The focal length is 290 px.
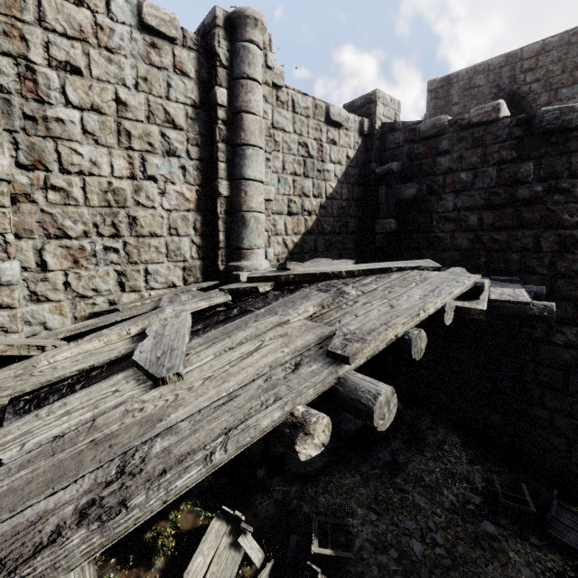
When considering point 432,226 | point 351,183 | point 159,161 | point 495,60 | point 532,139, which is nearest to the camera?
point 159,161

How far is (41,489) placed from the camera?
1503 millimetres

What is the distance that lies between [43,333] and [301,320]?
12.2ft

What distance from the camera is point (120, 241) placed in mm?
4871

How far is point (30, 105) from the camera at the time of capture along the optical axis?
3992 millimetres

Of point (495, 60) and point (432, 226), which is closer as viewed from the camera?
point (432, 226)

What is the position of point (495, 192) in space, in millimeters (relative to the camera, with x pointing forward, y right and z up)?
(6523, 4658, 2171)

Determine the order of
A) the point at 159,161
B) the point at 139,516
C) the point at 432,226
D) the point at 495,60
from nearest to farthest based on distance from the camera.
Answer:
1. the point at 139,516
2. the point at 159,161
3. the point at 432,226
4. the point at 495,60

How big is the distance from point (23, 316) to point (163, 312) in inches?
86.9

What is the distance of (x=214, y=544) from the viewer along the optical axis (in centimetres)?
479

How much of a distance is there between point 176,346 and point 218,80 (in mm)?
5113

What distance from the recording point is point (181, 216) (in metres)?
5.48

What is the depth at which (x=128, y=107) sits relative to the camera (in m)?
4.74

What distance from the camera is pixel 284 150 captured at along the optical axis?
682cm

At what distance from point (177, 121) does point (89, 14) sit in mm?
1686

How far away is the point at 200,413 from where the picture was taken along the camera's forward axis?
1928mm

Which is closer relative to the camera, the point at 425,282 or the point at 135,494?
the point at 135,494

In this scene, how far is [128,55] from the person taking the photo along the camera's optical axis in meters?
4.66

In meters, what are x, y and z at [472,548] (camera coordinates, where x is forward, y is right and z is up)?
(5.01, 3.19, -4.50)

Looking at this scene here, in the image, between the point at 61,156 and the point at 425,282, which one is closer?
the point at 425,282

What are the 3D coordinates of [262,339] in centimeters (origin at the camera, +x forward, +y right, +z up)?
(274, -25, -48)

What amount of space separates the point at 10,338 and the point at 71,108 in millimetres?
3398

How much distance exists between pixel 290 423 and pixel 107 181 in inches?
190
